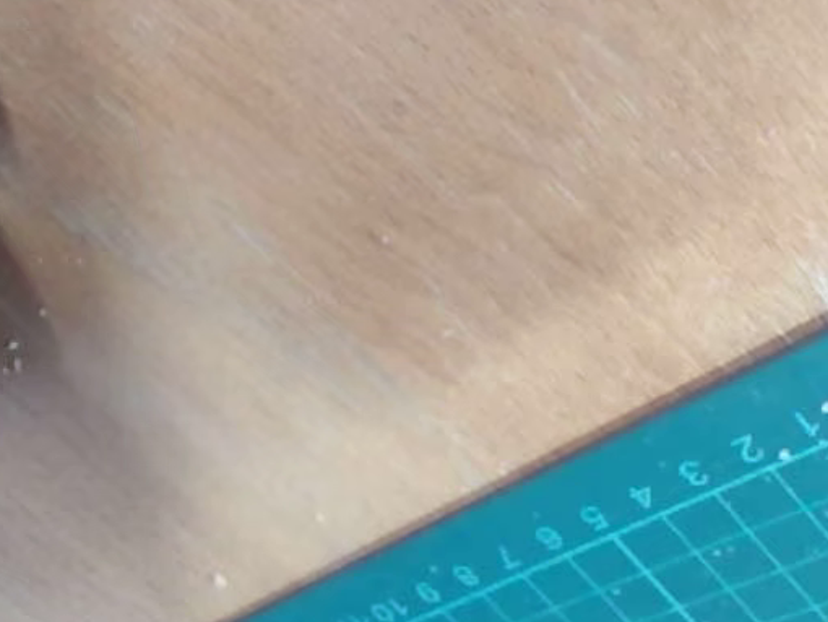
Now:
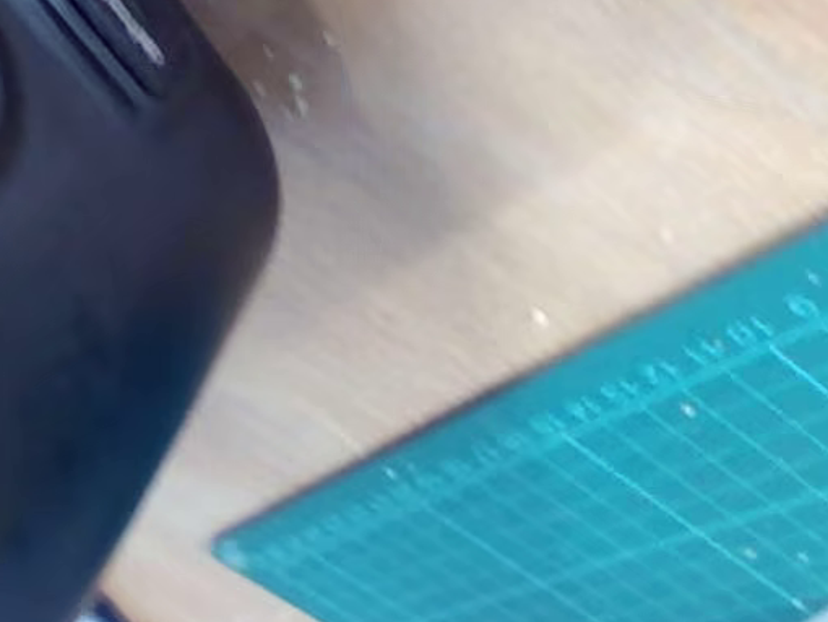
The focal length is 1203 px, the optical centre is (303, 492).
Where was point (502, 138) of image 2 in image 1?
[188, 422]
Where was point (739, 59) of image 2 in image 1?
[368, 382]
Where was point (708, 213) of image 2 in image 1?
[353, 503]
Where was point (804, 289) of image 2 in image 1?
[428, 579]
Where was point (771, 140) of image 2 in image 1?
[396, 449]
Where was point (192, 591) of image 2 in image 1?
out of view
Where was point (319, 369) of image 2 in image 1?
[25, 614]
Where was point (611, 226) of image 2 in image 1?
[277, 506]
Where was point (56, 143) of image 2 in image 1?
out of view
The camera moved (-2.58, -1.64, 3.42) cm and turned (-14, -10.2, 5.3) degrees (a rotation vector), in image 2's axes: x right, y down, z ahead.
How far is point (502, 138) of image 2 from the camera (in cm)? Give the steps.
Match in image 1: (188, 422)
Lens distortion: small
Corrected for the turn = (188, 422) rotated by (14, 10.2, -5.3) degrees = (383, 118)
Shift in x = 383 - 502 = -119 px
Pixels from centre = 383 - 303 = 80 px
Depth = (focal length * move right - pixels from centre * move ahead) / shift = (1203 * (-2.58) - 80 * 3.42) / (-119) = (-3103.74 - 273.6) / (-119) = -3377.34 / (-119) = 28.4 cm
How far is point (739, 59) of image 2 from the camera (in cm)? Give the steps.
Match in image 1: (368, 382)
Lens distortion: small
Corrected for the turn = (368, 382) rotated by (14, 10.2, -5.3) degrees = (572, 48)
Shift in x = 572 - 739 = -167 px
Pixels from centre = 572 - 303 = 269 px
Depth = (focal length * move right - pixels from centre * move ahead) / shift = (1203 * (-2.58) - 269 * 3.42) / (-167) = (-3103.74 - 919.98) / (-167) = -4023.72 / (-167) = 24.1 cm
